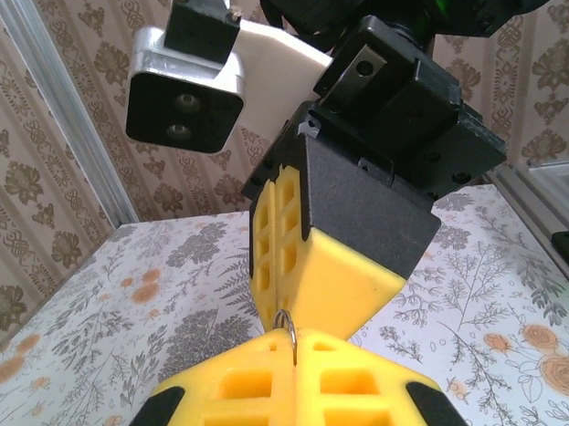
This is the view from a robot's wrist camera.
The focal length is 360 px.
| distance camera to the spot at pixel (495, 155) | 12 centimetres |
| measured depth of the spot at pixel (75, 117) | 67 centimetres |
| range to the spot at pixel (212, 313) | 46 centimetres |
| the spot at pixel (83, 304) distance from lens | 53 centimetres |
